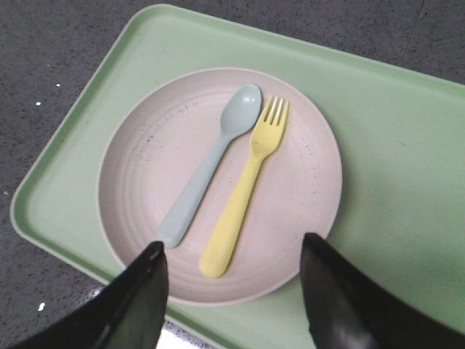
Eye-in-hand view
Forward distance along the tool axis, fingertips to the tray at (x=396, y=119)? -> Close to 8.1 inches.
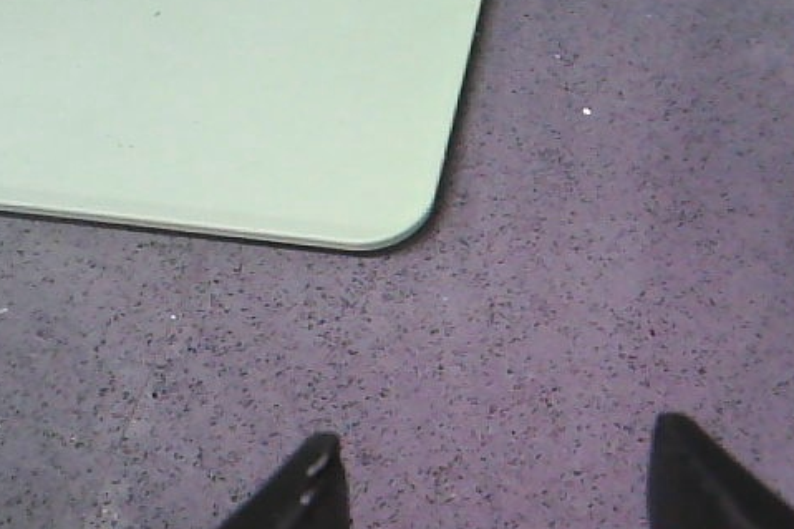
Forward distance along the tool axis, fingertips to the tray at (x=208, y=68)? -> Close to 14.9 inches.
